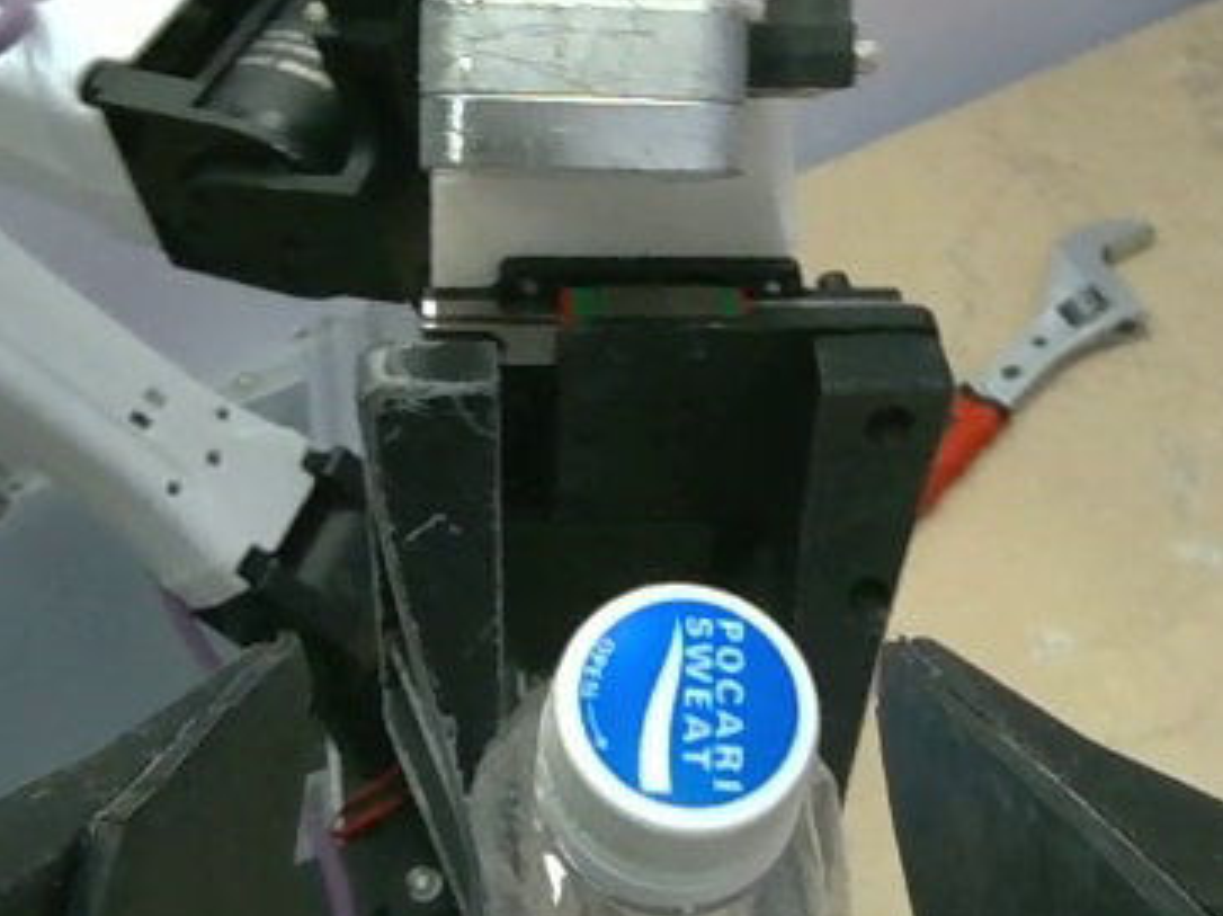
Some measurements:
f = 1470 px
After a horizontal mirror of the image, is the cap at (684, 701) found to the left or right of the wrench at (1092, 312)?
right
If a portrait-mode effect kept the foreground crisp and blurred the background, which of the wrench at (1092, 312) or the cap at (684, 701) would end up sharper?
the cap
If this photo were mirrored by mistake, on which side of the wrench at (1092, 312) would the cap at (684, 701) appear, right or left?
right
